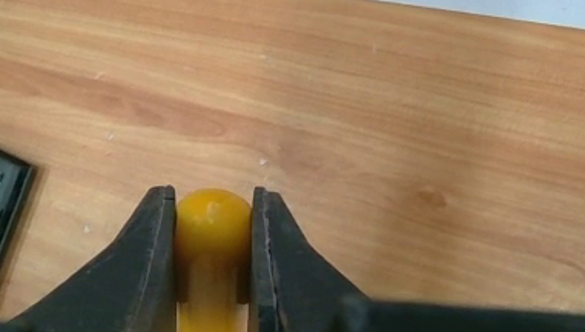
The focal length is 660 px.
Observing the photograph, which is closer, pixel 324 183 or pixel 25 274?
pixel 324 183

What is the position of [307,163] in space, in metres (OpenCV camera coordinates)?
(0.005, -0.001, 0.250)

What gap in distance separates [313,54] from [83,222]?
11.9cm

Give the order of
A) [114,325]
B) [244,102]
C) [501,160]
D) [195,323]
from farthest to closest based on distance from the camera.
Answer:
[244,102] > [501,160] > [195,323] > [114,325]

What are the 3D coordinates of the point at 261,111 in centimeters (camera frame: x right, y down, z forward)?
(-1.3, -2.1, 25.6)

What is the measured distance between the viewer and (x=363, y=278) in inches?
9.55

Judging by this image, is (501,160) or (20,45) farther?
(20,45)

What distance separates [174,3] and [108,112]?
54 millimetres

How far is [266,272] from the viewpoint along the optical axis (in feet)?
0.32

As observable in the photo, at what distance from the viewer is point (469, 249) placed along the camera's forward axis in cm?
23.4

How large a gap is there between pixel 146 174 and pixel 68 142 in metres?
0.04

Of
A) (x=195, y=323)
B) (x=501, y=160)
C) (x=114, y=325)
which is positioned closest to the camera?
(x=114, y=325)

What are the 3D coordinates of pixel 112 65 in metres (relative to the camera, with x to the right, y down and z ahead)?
(-0.077, -0.043, 0.274)

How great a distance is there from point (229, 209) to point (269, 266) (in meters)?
0.03

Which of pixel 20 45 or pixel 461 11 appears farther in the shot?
pixel 20 45

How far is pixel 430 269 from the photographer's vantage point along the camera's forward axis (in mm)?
237

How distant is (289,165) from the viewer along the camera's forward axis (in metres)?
0.25

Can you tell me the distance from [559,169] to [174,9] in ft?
0.51

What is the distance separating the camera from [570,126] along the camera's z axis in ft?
0.75

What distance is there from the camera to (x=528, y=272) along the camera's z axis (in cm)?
22.9

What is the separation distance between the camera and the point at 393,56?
245 millimetres

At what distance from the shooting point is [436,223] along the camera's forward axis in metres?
0.24

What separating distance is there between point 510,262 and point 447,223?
0.02 m
